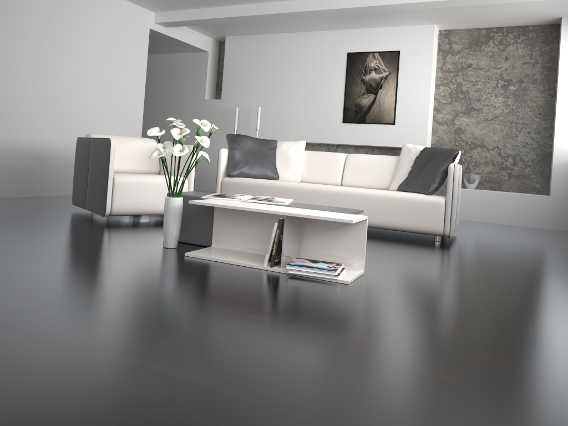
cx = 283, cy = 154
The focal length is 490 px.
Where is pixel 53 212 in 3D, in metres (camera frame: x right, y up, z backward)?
(-1.98, -0.50, -4.19)

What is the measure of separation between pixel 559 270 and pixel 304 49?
4904 millimetres

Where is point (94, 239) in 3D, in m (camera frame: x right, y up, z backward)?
(-1.19, -0.54, -3.07)

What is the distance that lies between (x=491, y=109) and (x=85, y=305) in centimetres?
577

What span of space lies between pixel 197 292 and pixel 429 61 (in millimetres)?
5221

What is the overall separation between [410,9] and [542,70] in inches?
78.3

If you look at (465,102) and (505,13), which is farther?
(465,102)

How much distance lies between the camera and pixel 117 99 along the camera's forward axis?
20.5ft

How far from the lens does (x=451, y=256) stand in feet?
11.1

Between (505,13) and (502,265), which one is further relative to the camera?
(505,13)

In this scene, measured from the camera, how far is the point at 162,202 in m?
4.05

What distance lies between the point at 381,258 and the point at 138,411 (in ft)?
7.37

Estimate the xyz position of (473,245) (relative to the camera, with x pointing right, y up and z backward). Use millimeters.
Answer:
(1552, -746, -4000)

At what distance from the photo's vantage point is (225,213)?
3.01 metres

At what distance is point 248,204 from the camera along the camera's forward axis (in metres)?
2.83

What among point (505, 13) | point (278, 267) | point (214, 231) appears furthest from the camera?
point (505, 13)

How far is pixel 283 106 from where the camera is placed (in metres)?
7.33

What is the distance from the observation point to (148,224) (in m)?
3.85

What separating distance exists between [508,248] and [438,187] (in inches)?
29.0

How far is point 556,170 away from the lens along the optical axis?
5.71 metres

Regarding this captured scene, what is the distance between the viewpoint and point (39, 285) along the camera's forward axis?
6.56ft

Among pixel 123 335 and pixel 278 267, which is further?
pixel 278 267

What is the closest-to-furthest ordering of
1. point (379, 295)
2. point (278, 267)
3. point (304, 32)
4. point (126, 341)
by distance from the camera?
point (126, 341) < point (379, 295) < point (278, 267) < point (304, 32)
